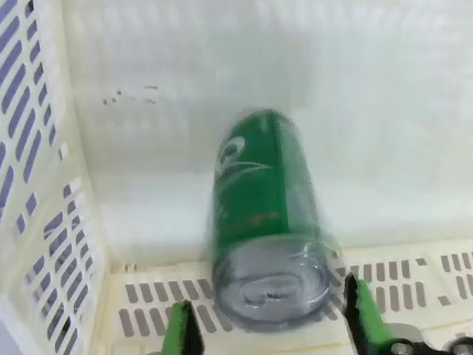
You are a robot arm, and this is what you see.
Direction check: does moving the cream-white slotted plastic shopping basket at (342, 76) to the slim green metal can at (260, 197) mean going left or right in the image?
left
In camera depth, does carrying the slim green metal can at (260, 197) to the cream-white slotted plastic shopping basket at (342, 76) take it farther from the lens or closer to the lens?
farther
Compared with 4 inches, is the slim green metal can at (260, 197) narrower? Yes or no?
yes
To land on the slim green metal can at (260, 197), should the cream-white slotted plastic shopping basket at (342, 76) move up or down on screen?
down
